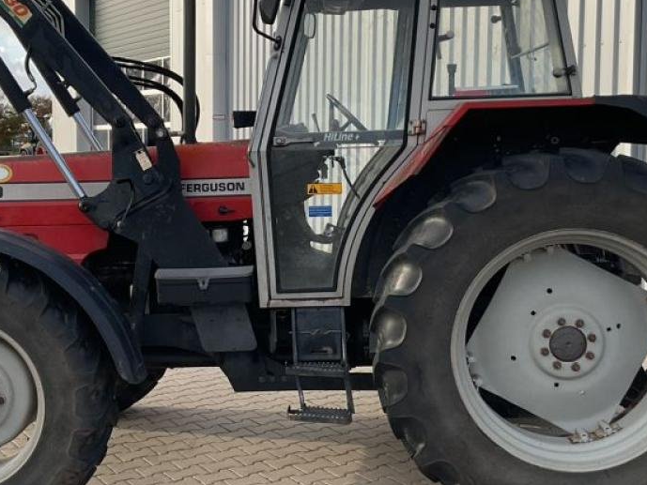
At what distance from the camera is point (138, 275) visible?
3927 mm

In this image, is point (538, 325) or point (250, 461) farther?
point (250, 461)

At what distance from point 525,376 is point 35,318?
2.03 m

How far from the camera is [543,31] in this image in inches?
147

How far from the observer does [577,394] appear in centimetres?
372

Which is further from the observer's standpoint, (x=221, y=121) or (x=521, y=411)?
(x=221, y=121)

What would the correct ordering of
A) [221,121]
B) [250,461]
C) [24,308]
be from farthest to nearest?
[221,121] > [250,461] > [24,308]

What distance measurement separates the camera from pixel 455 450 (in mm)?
3438

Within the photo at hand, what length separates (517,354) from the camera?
372 cm

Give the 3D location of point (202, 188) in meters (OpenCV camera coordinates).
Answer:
(-0.56, -0.25, 4.01)

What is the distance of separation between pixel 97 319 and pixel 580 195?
6.43 ft

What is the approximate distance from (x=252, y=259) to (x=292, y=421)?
143 centimetres

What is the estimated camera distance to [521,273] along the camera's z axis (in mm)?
3733

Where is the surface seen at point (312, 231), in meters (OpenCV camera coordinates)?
(-0.05, -0.05, 3.81)

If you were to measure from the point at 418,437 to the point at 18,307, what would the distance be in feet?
5.46

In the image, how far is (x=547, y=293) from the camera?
3.73 m

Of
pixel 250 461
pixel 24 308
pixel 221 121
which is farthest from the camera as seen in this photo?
pixel 221 121

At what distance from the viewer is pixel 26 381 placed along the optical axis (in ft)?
12.0

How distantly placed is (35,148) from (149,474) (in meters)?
1.97

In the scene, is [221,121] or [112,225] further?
[221,121]

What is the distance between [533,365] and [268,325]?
1.18 meters

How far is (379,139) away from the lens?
3.71 metres

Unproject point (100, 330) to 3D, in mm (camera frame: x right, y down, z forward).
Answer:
(-900, 354, 3506)
